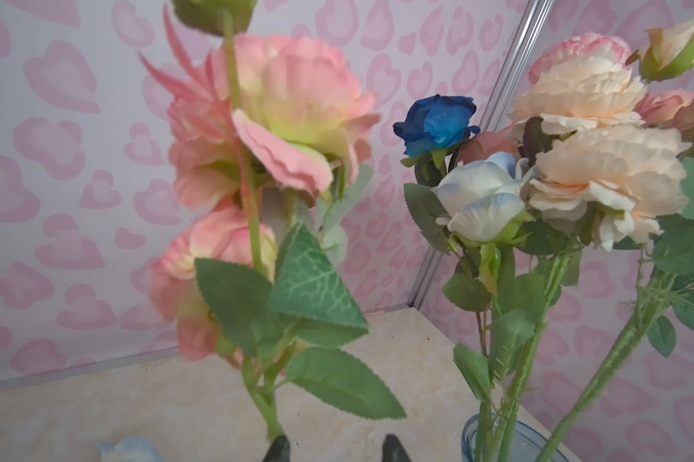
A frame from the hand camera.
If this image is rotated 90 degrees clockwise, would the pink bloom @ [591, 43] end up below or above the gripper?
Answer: below
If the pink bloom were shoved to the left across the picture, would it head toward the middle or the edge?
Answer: the middle
